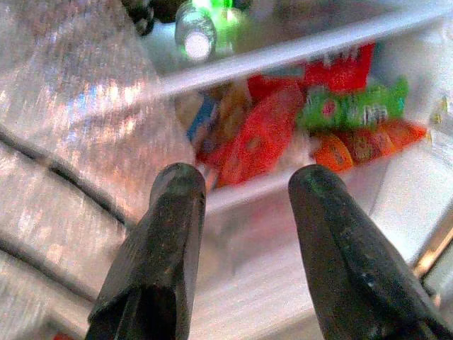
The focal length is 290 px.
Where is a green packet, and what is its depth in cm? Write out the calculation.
Location: (350, 110)
Edges: (296, 115), (404, 101)
Apparent size = √((404 − 296)² + (115 − 101)²) = 109 px
Physical size ≈ 18.4 cm
Depth = focal length × physical size ÷ apparent size = 290 × 18.4 ÷ 109 = 49.0 cm
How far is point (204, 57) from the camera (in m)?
0.389
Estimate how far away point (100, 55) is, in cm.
23.0
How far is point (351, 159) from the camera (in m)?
0.512
